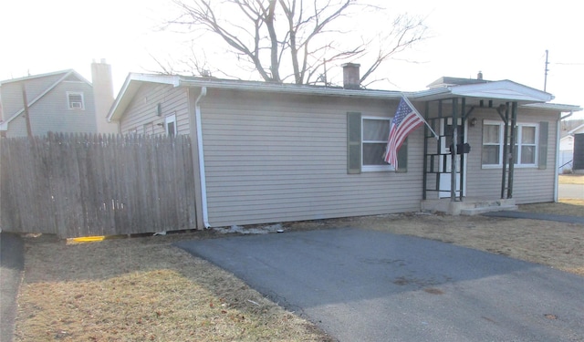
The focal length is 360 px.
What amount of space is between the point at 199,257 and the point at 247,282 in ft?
4.58

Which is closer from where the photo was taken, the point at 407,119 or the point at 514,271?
the point at 514,271

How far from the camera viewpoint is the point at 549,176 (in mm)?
11523

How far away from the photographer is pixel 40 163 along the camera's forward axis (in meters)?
6.23

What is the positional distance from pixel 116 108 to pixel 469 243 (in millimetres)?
10543

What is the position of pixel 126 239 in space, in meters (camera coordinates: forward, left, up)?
(6.71, 3.07, -1.27)

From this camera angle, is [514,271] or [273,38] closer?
[514,271]

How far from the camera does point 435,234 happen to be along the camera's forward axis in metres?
6.77

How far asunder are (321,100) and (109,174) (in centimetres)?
466

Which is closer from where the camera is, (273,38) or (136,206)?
(136,206)

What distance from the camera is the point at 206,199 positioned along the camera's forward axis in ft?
24.0

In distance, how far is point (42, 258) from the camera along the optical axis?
5227mm

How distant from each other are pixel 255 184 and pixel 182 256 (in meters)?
2.70

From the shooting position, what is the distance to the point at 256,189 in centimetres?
778

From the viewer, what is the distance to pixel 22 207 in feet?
20.6

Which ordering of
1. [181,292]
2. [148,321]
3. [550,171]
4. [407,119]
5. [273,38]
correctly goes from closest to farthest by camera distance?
1. [148,321]
2. [181,292]
3. [407,119]
4. [550,171]
5. [273,38]

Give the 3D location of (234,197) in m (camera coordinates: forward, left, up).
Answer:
(7.58, 1.19, -0.55)

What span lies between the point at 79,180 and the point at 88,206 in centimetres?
49

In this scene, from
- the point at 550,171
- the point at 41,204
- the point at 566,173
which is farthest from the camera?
the point at 566,173

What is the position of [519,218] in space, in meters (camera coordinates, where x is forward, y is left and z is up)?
(8.40, -5.28, -1.10)

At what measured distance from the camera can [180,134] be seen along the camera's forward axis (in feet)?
25.6

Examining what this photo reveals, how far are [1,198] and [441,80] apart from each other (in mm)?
11250

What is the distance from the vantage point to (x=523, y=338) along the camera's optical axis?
2857 mm
